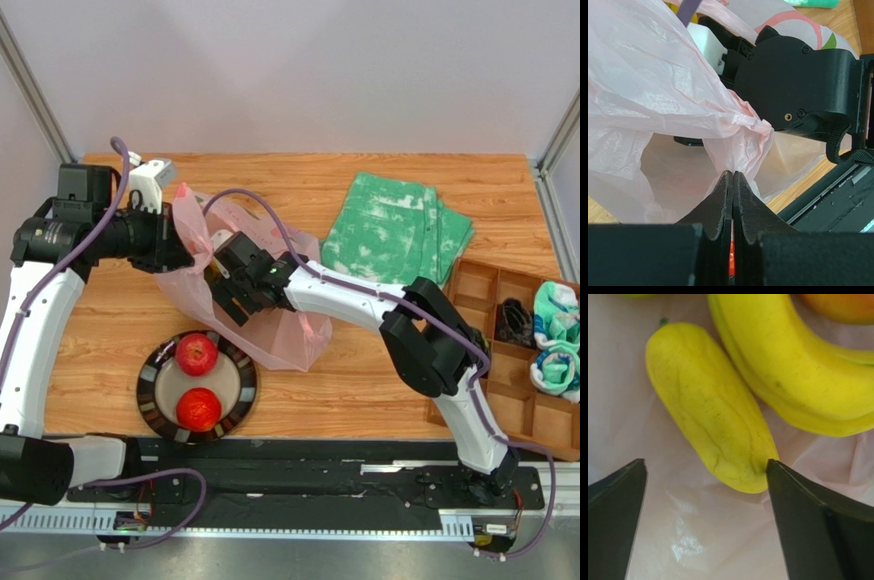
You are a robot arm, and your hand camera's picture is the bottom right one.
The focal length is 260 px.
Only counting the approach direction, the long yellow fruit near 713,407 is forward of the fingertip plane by 19 mm.
